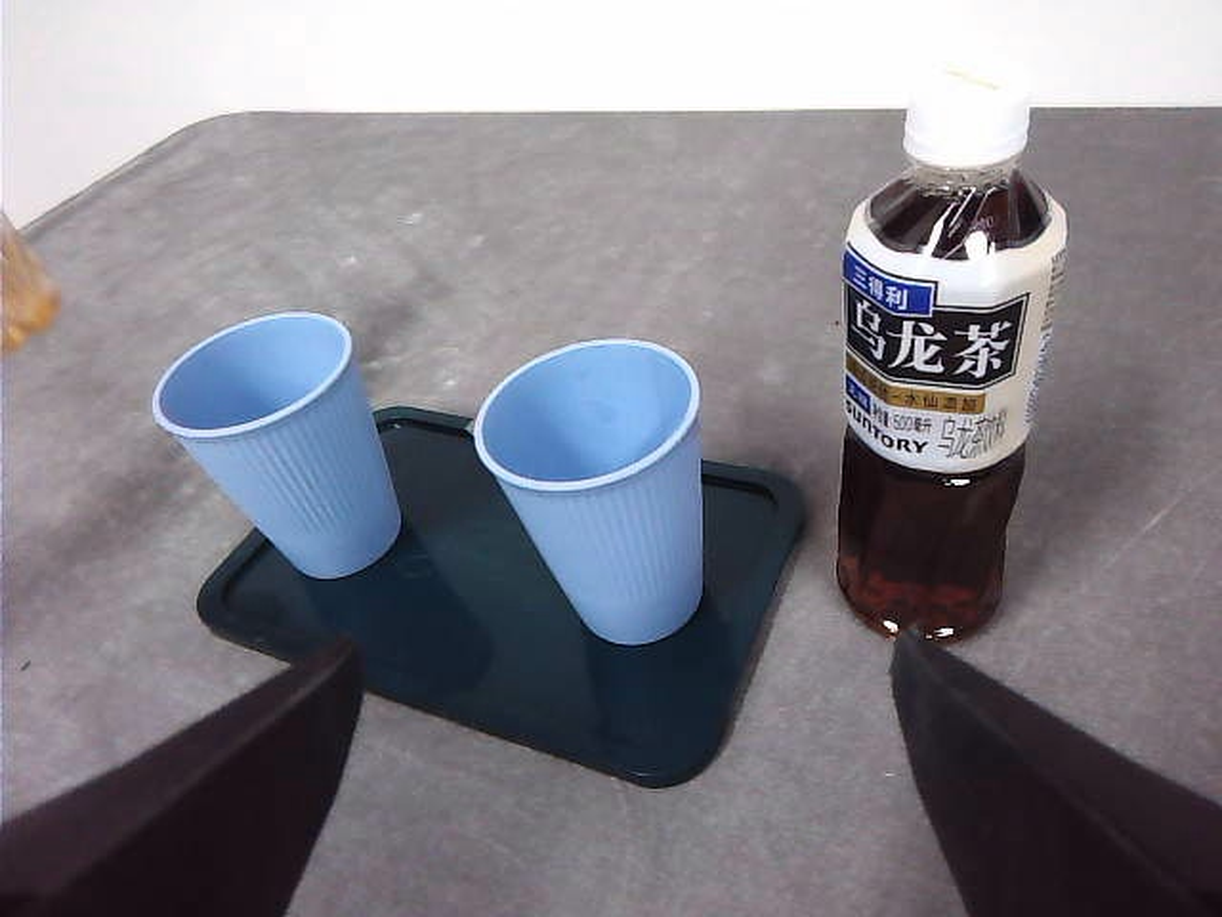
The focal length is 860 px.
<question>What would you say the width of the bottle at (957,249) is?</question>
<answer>About 2 inches, judging by the image.</answer>
